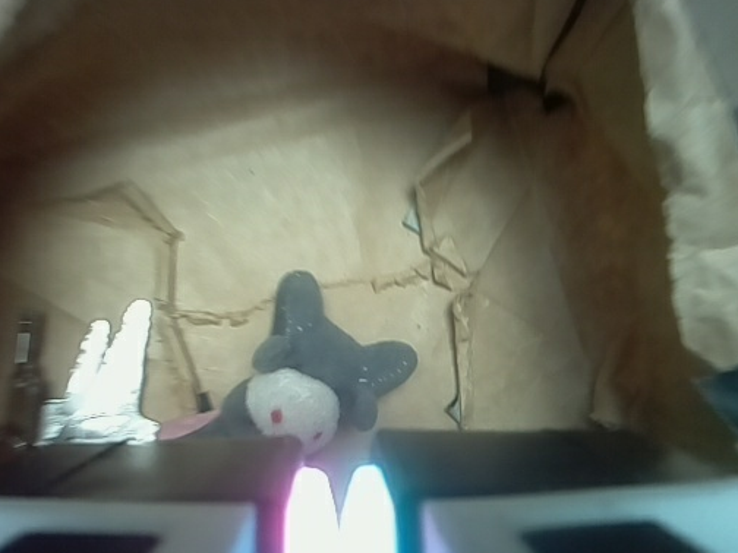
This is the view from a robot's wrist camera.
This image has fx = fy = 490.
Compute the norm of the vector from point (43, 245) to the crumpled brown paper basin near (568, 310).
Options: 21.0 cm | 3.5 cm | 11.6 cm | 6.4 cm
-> 21.0 cm
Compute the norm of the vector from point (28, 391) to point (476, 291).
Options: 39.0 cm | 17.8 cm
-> 17.8 cm
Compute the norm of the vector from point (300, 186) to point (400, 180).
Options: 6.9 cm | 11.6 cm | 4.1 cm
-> 4.1 cm
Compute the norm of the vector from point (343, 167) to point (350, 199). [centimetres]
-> 1.3 cm
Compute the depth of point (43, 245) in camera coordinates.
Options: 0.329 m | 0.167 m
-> 0.167 m
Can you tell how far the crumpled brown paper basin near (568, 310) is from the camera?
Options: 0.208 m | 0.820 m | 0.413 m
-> 0.208 m
